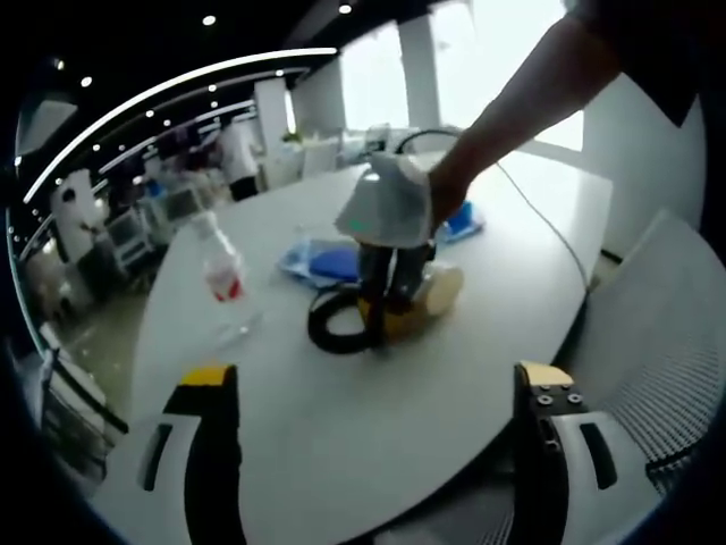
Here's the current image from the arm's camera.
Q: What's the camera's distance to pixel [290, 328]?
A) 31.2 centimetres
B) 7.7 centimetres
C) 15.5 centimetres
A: A)
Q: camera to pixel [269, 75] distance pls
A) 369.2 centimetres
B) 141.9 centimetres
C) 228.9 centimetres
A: A)
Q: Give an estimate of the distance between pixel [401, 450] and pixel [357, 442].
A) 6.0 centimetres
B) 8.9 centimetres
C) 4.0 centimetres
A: C)
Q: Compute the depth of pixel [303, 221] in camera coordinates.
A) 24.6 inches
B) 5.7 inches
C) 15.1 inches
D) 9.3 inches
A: A)
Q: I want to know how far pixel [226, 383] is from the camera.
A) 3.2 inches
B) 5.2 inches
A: A)
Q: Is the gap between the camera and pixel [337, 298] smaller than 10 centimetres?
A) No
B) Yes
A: A)
